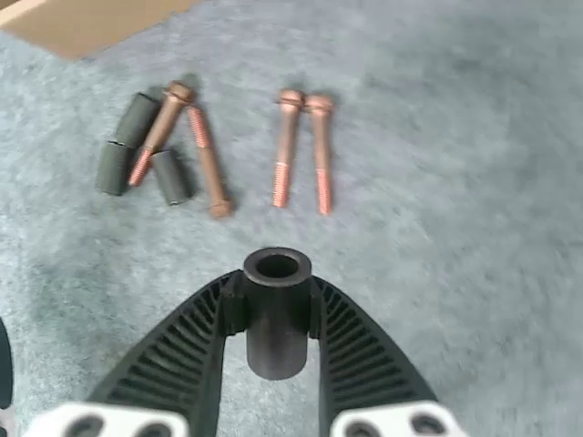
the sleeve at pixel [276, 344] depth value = 12.2 cm
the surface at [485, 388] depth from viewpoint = 27.0 cm
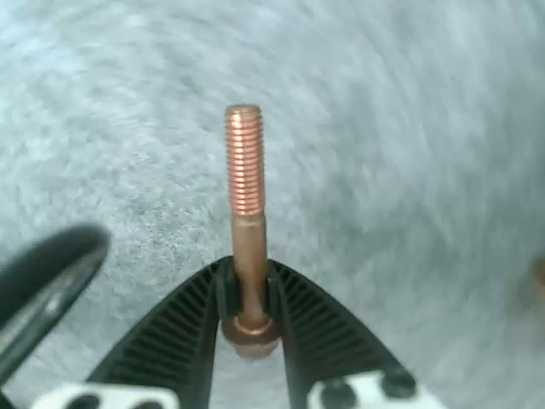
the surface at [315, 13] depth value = 13.6 cm
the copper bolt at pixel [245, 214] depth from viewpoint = 9.6 cm
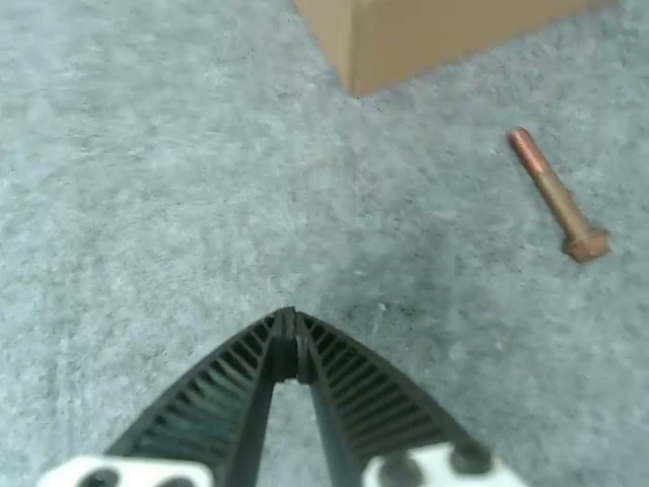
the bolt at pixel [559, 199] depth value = 21.7 cm
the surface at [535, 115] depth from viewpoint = 24.5 cm
